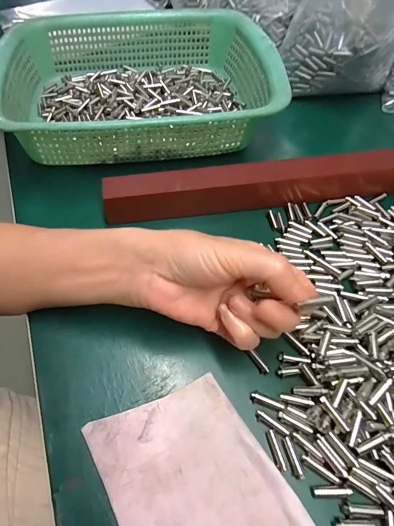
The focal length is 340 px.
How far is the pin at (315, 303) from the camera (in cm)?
19.3
